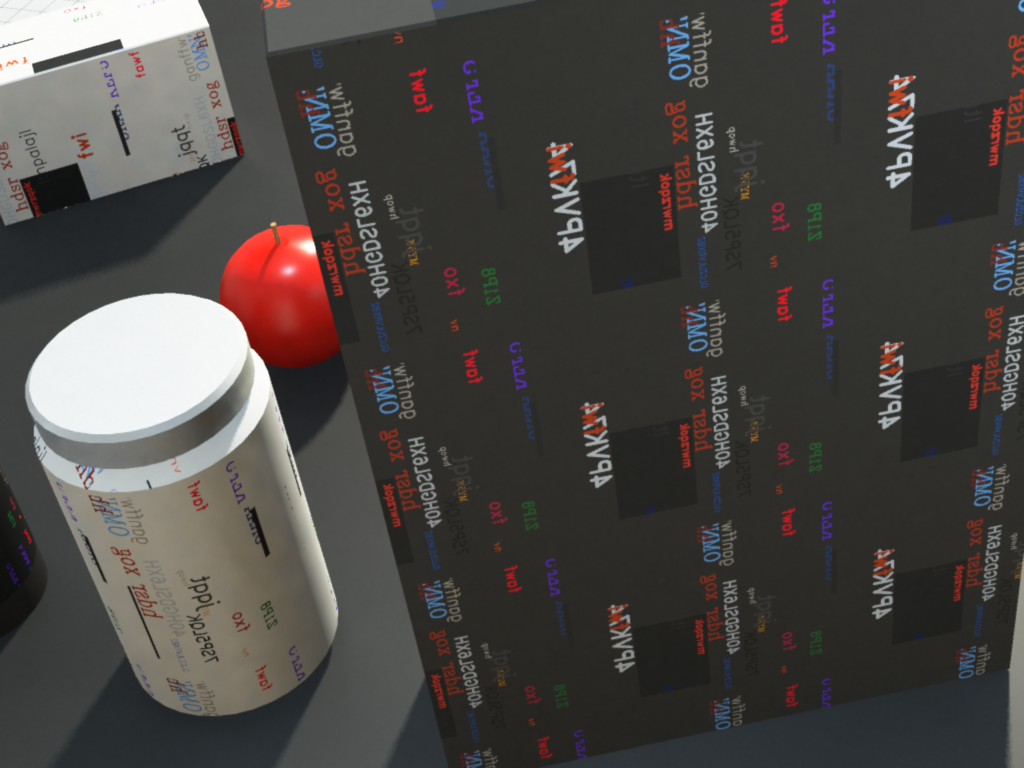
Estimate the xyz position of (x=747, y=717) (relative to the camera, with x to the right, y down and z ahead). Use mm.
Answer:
(79, 113, 547)

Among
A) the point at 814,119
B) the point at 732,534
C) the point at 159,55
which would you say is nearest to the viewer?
the point at 814,119

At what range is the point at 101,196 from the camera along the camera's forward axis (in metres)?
0.846

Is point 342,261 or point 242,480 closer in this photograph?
point 342,261

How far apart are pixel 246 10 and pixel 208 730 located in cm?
53.7

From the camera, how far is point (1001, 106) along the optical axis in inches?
15.82

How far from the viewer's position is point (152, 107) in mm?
825

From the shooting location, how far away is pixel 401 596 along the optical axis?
613 mm

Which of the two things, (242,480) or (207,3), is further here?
(207,3)

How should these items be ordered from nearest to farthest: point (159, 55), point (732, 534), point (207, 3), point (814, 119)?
point (814, 119)
point (732, 534)
point (159, 55)
point (207, 3)

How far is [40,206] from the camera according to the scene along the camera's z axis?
2.747ft

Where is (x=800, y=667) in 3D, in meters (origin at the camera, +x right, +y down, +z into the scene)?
(0.095, 0.093, 0.534)

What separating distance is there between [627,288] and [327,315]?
289 millimetres

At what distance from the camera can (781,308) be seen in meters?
0.433

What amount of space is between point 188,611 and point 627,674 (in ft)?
0.480

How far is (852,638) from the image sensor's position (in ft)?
1.735

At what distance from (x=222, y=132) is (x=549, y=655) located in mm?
433

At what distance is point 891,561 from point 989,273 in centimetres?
11.1

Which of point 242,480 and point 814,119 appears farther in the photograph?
point 242,480

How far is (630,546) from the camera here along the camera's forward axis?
484 mm

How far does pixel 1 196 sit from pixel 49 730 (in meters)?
0.339

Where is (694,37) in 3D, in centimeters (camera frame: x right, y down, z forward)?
(4.2, -8.0, 37.6)

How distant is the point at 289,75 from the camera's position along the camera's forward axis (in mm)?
365
